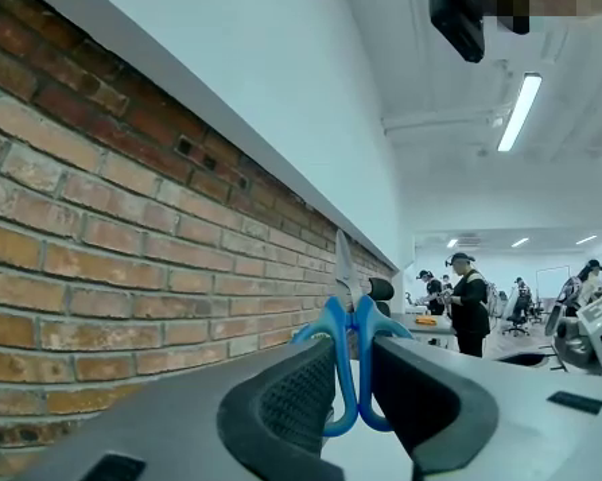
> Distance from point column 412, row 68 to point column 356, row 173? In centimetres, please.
169.2
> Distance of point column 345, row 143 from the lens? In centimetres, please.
97.0
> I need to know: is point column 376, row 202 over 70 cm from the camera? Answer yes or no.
yes
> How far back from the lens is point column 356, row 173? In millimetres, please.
1109
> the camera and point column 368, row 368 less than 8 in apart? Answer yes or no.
yes
